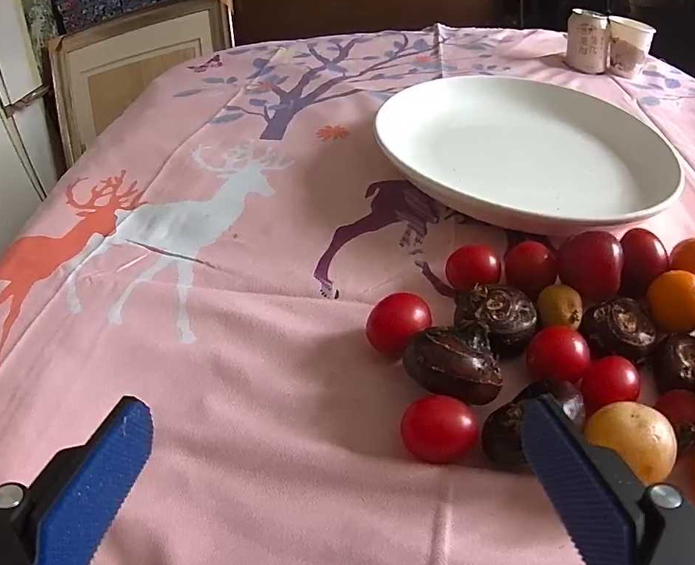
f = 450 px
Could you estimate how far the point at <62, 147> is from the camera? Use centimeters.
Estimated at 136.8 centimeters.
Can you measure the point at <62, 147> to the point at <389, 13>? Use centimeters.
Approximately 122.3 centimeters.
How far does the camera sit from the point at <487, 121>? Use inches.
About 15.7 inches.
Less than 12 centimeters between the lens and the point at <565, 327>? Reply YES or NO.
NO.
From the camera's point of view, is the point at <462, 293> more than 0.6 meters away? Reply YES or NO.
NO.
